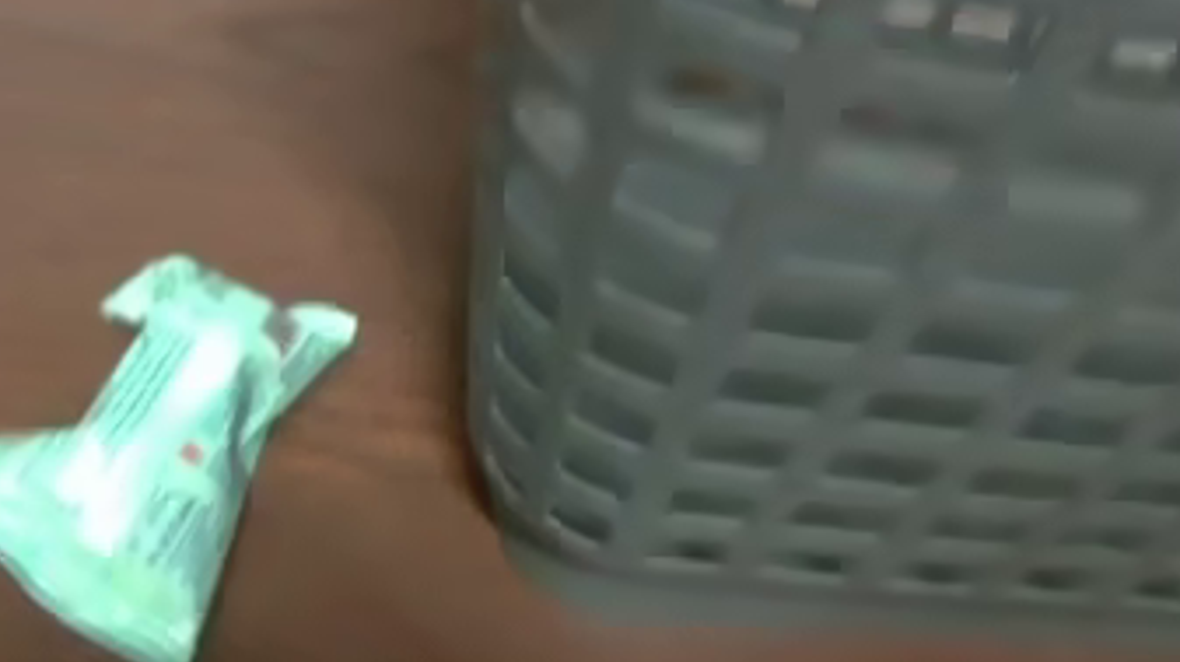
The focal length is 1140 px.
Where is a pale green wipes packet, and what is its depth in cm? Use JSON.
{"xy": [96, 506], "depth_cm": 29.1}
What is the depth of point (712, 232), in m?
0.21
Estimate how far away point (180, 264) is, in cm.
34.1
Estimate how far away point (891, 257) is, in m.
0.21
